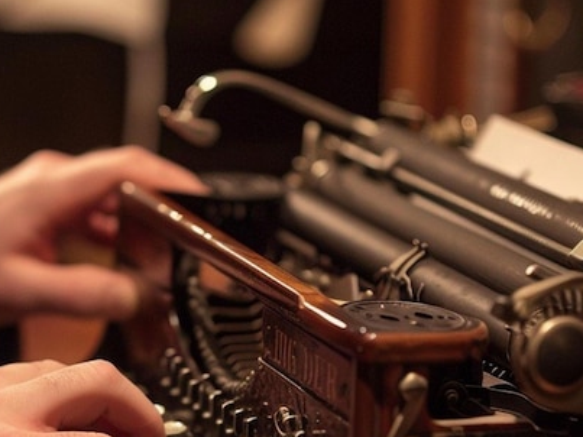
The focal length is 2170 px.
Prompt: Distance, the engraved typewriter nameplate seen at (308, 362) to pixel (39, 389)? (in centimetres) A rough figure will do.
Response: 12 centimetres

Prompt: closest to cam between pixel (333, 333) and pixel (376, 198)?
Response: Pixel (333, 333)

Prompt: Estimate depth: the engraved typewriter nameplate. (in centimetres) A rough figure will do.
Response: 96 centimetres

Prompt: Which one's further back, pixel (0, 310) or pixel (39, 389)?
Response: Pixel (0, 310)

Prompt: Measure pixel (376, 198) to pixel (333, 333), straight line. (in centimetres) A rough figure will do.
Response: 29 centimetres

